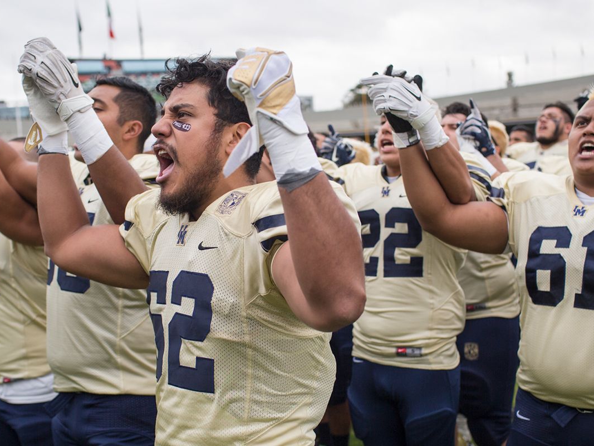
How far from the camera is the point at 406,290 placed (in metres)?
3.45

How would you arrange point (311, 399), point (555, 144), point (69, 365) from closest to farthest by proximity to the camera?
point (311, 399) < point (69, 365) < point (555, 144)

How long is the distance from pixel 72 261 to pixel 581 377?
1.96 m

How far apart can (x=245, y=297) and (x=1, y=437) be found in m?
2.14

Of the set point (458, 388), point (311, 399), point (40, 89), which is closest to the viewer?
point (311, 399)

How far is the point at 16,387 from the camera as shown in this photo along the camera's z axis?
326 centimetres

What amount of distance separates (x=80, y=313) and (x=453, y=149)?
1726mm

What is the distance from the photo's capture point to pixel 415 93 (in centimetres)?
272

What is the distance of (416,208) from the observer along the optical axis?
2878 mm

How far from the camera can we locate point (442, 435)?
3322mm

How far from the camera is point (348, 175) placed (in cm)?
398

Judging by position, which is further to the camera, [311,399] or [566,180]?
[566,180]

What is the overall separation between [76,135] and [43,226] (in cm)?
34

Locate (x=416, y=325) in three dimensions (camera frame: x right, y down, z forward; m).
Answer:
(0.62, 0.53, 3.39)

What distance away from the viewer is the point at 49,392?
3.26 meters

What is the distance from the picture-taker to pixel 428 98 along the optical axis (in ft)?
10.4

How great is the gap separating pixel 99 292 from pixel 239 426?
46.2 inches

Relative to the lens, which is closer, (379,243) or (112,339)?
(112,339)

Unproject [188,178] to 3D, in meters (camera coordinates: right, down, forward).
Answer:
(-0.32, -0.13, 1.93)

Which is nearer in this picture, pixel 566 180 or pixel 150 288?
pixel 150 288

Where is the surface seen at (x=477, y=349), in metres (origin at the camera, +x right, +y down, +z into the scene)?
(1.13, 0.79, 4.09)

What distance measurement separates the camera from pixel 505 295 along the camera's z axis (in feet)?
13.8

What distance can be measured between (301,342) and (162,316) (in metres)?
0.45
